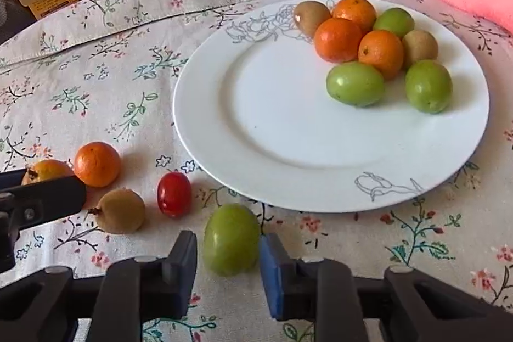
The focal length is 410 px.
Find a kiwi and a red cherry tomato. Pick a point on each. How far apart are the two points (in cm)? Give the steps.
Kiwi: at (120, 213), depth ≈ 21.5 cm
Red cherry tomato: at (175, 191), depth ≈ 22.3 cm
Difference in the image plane ≈ 3.1 cm
Depth difference = 22.3 - 21.5 = 0.8 cm
Distance = √(difference in the image plane² + depth difference²) = √(3.1² + 0.8²) = 3.2 cm
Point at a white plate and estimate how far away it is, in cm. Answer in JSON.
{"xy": [257, 116], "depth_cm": 25.8}
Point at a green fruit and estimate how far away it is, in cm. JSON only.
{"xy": [232, 230], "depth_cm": 17.4}
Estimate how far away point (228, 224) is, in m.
0.17
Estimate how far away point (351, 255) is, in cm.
18.8
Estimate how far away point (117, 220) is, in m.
0.21
